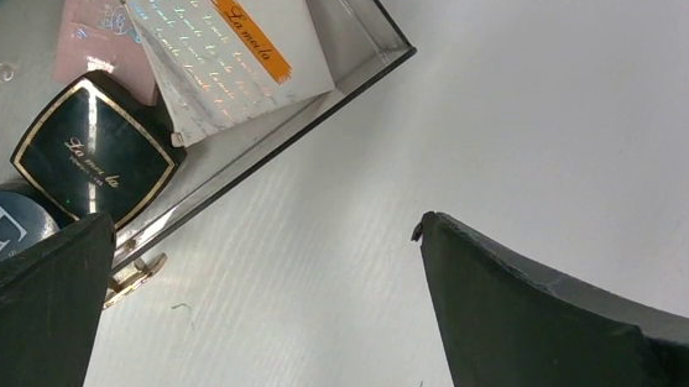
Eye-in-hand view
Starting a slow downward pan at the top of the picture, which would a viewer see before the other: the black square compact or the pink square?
The pink square
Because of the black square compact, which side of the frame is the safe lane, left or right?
Right
